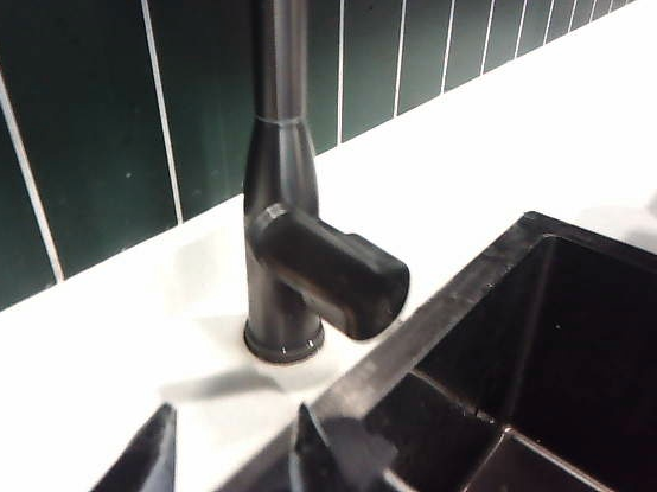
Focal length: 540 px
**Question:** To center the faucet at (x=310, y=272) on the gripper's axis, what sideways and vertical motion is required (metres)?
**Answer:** 0.018 metres to the right / 0.066 metres down.

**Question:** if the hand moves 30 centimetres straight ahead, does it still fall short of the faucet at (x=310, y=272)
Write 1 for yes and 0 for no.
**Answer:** 0

